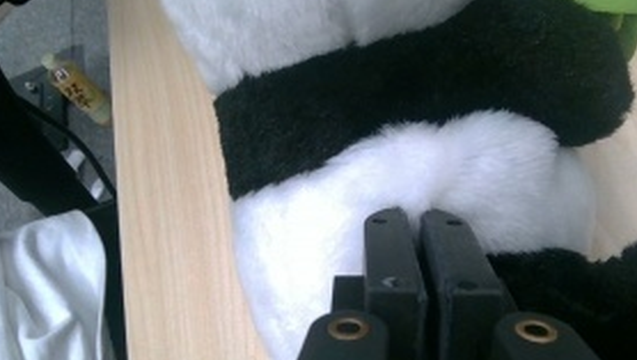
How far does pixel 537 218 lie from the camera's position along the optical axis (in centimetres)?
10.8

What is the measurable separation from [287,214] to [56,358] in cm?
24.8

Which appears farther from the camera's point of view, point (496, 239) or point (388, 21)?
point (388, 21)

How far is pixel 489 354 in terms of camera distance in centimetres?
7.1

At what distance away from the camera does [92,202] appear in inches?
22.92

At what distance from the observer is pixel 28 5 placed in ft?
5.364

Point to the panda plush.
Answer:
[358, 5]

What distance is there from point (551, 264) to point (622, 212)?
14.5 centimetres

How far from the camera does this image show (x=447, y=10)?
0.454 ft

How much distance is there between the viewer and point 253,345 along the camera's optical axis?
0.229 m

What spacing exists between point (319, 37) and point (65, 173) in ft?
1.548

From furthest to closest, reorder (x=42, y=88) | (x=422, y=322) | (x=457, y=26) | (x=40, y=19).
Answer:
1. (x=40, y=19)
2. (x=42, y=88)
3. (x=457, y=26)
4. (x=422, y=322)

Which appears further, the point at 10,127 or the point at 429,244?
the point at 10,127

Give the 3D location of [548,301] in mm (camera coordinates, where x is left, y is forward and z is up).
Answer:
(-43, 89, -23)

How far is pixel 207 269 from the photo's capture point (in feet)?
0.832

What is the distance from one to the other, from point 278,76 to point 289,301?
0.066m

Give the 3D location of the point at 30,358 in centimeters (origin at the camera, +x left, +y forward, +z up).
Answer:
(16.7, 29.8, -10.5)

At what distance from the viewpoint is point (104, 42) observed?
1442 mm
